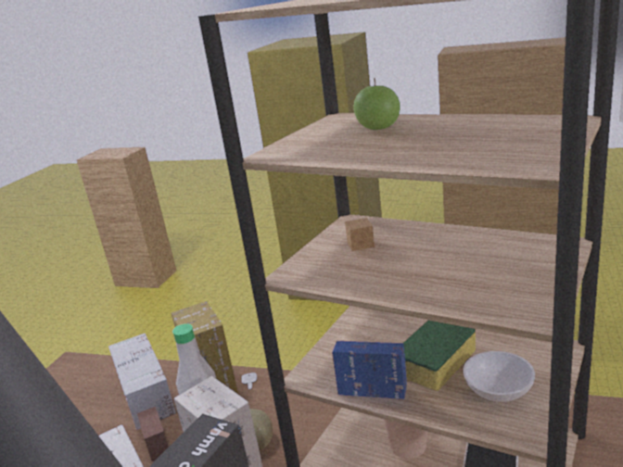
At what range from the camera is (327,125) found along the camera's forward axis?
0.809 metres

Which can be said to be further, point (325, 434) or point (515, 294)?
point (325, 434)

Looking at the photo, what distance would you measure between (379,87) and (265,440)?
1.886 feet

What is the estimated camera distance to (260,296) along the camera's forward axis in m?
0.755

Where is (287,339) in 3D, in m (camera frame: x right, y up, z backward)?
(-0.113, -0.510, -2.793)

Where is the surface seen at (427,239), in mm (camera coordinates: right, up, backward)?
(165, -8, -813)

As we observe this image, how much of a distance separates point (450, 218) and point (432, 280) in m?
1.587

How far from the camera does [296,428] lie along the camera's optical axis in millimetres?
989

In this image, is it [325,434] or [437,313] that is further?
[325,434]

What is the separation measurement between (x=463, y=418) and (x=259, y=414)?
36.0cm

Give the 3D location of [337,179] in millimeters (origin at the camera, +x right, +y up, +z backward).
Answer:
(42, 85, -908)

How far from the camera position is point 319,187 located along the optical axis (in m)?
2.801

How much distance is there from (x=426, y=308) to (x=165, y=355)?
7.780ft

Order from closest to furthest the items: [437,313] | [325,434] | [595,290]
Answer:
[437,313]
[595,290]
[325,434]

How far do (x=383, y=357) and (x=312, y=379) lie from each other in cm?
13.4

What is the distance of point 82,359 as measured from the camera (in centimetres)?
128.1

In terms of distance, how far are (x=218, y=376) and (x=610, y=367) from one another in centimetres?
188.3

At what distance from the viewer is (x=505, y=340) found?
845 mm

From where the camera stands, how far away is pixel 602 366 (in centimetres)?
229.7

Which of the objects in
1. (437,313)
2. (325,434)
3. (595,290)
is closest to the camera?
(437,313)

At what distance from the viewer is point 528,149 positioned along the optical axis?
1.961ft

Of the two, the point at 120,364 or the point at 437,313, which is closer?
the point at 437,313

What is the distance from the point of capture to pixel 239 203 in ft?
2.309
